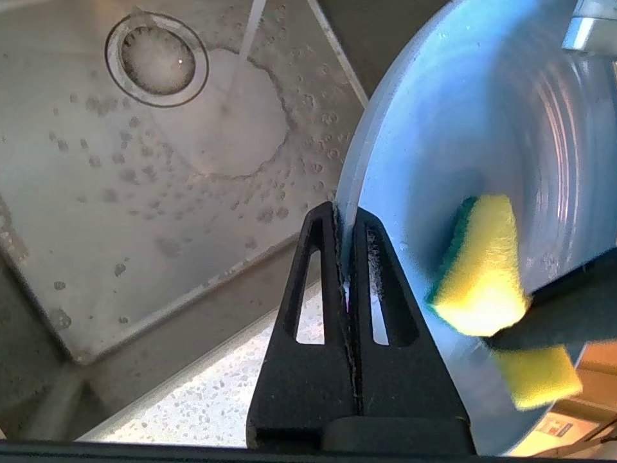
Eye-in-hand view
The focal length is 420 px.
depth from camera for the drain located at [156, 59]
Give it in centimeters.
Close to 47.8 centimeters.
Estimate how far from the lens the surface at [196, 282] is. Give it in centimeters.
The surface at [196, 282] sits about 46.7 centimeters away.
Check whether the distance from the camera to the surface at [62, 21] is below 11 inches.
no
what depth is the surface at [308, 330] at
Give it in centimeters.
The surface at [308, 330] sits about 28.3 centimeters away.
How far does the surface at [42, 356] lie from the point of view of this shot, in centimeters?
The surface at [42, 356] sits about 34.0 centimeters away.
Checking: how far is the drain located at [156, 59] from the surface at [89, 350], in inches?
It comes to 13.0 inches.
